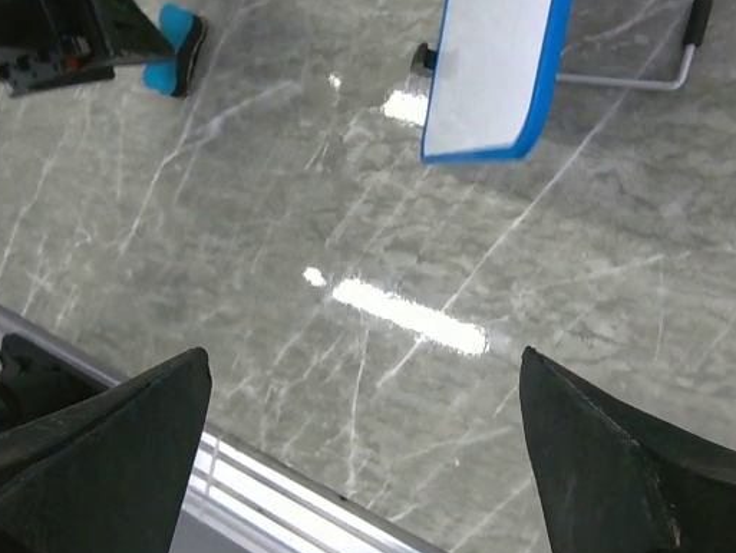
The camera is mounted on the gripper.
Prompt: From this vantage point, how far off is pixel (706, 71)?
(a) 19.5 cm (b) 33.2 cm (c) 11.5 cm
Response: (b) 33.2 cm

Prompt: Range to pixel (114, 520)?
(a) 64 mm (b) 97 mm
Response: (b) 97 mm

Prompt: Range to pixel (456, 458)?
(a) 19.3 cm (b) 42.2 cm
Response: (b) 42.2 cm

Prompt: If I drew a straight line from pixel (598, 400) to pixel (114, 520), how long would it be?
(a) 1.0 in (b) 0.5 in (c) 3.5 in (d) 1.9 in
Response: (c) 3.5 in

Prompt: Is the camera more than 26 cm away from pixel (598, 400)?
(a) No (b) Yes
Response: (a) No

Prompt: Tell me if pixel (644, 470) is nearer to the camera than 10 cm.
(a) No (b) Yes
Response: (b) Yes

